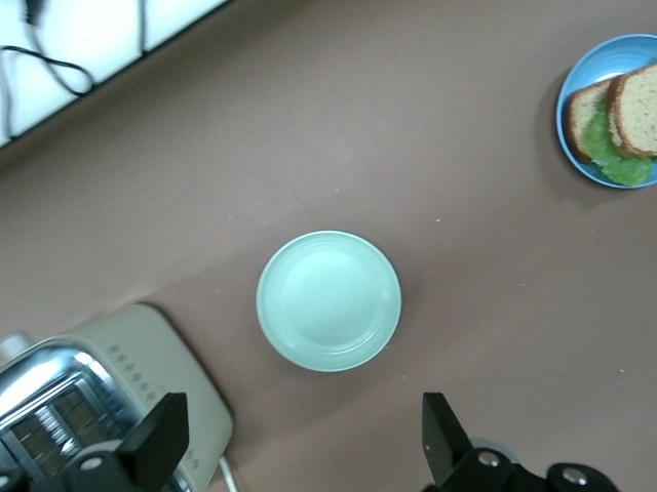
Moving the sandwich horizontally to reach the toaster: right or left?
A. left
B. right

A

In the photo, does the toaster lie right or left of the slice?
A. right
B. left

B

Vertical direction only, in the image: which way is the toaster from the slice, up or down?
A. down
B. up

A

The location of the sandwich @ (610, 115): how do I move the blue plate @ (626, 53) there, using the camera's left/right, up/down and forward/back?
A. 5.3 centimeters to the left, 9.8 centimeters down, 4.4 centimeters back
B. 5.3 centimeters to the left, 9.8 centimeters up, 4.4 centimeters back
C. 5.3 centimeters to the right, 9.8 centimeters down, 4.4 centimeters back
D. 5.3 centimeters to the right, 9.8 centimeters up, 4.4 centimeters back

A

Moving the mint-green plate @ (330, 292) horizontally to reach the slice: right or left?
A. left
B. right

B

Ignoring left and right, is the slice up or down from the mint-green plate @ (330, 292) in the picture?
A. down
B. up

B

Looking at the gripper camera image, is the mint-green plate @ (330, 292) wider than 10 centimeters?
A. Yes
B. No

A

